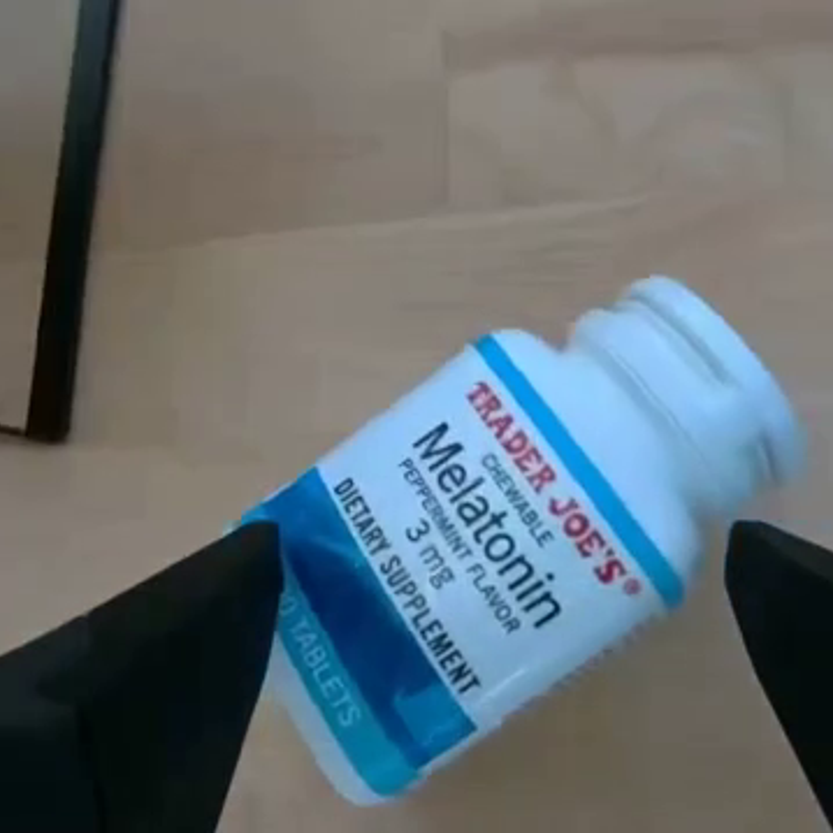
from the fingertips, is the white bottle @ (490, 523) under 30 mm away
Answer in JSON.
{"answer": true}

